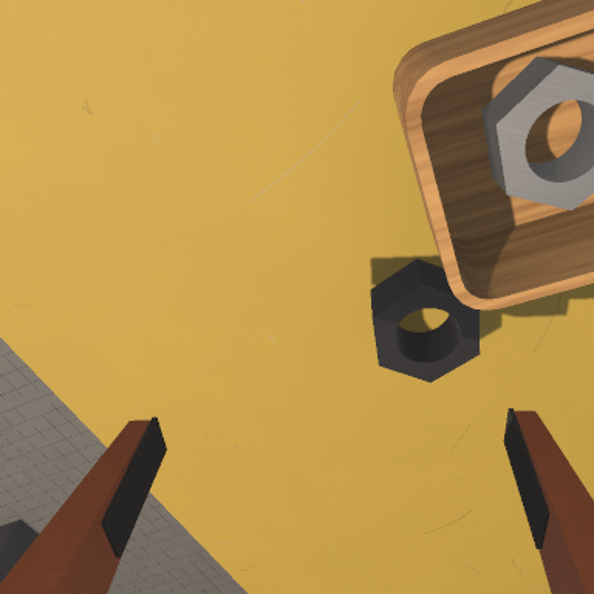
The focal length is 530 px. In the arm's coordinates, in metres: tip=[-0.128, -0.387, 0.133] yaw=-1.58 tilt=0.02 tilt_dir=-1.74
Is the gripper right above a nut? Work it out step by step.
Nut: pixel (427, 345)
Spot straight below the gripper: (339, 256)
Error right in the image ≈ 0.033 m
Error up in the image ≈ -0.037 m
Image right, in the arm's axes = (cos(yaw), sin(yaw)) = (cos(-1.58), sin(-1.58)) = (-0.009, -1.000)
Image up, in the arm's axes = (-sin(yaw), cos(yaw)) = (1.000, -0.009)
Move = error right · image right + error up · image up = 0.033 · (-0.009, -1.000) + (-0.037) · (1.000, -0.009) = (-0.037, -0.033) m
Target = tip + move = (-0.128, -0.387) + (-0.037, -0.033) = (-0.165, -0.420) m
Distance to move = √((-0.037)² + (-0.033)²) = 0.050 m
Lined up (within 0.02 m)? 0.050 ≥ 0.02, so no
